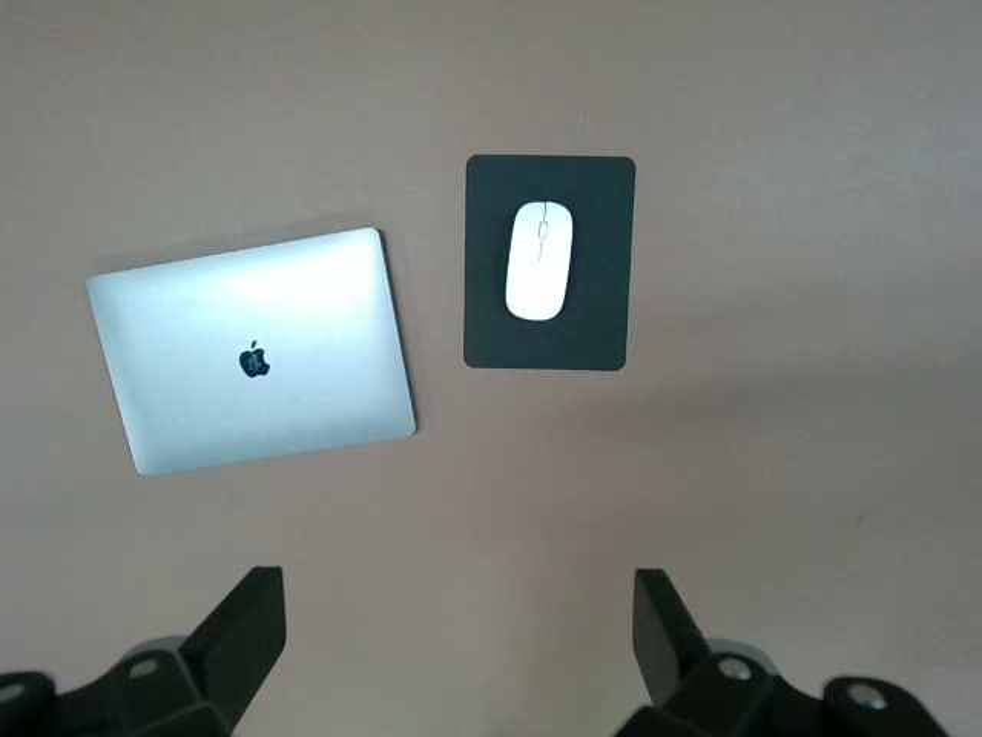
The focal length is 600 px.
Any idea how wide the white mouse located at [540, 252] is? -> Around 2.2 inches, I'd say.
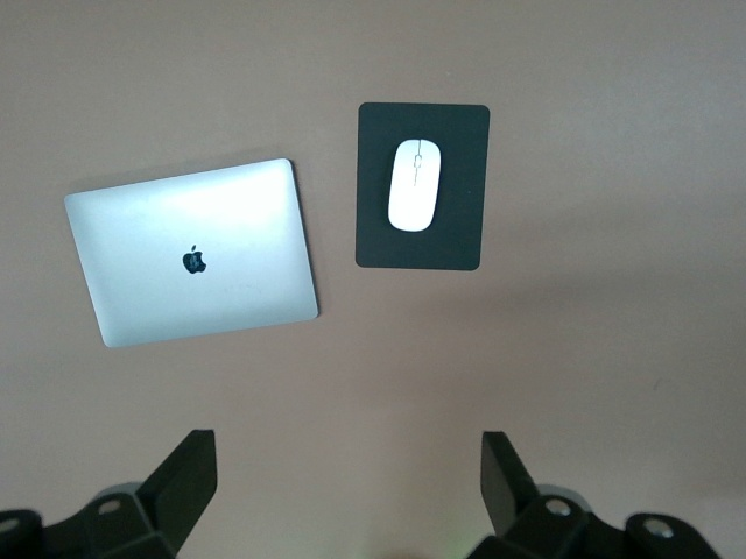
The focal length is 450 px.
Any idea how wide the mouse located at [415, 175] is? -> Around 2.3 inches, I'd say.
